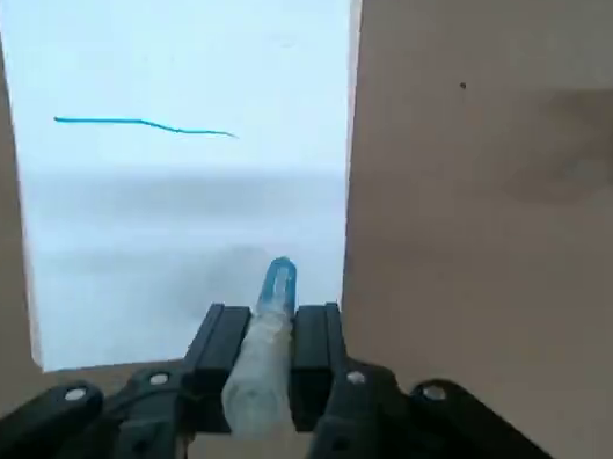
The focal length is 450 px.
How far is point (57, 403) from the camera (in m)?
0.090
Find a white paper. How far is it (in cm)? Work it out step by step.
Location: (148, 43)
Edge pixels: (14, 137), (351, 137)
Apparent span = 351 - 14 = 337 px
Actual span ~ 22.0 cm
Distance from the camera = focal length * actual span / apparent span = 450 * 22.0 / 337 = 29.4 cm
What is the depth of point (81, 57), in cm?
27.7
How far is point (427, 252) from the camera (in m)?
0.354
